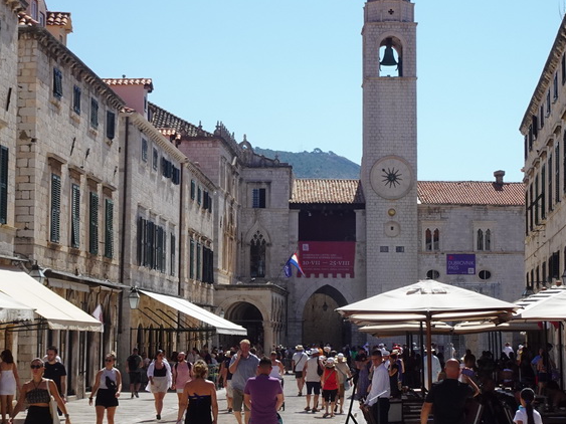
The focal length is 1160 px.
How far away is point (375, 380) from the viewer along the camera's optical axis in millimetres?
18260

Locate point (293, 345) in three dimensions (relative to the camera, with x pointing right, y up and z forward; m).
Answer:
(0.66, -8.61, 75.01)

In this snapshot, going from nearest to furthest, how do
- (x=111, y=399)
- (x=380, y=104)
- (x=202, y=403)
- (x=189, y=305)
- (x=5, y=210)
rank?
(x=202, y=403) → (x=111, y=399) → (x=5, y=210) → (x=189, y=305) → (x=380, y=104)

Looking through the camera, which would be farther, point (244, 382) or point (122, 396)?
point (122, 396)

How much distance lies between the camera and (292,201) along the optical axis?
257ft

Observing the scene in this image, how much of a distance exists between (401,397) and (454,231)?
60.1 m

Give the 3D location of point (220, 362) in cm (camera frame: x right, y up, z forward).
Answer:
(-238, -576, 4454)

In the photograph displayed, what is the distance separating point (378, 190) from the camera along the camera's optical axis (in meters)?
75.0

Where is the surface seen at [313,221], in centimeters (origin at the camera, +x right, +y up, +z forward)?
(204, -64, 7804)

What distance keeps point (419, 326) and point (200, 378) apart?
9.84 m

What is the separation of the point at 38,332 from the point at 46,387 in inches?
582

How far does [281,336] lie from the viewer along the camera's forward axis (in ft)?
238

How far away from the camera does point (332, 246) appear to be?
7383cm

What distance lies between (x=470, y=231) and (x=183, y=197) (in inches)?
1355

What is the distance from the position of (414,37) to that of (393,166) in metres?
8.58

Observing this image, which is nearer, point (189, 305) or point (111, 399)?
point (111, 399)

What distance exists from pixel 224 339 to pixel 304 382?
99.8 feet

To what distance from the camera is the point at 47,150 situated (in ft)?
94.1

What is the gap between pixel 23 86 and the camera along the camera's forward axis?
2785 centimetres

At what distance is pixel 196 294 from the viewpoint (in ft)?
175

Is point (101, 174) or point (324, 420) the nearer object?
point (324, 420)

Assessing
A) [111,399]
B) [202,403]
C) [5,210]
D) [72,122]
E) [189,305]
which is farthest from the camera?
[189,305]

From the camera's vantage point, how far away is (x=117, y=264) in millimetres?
36795
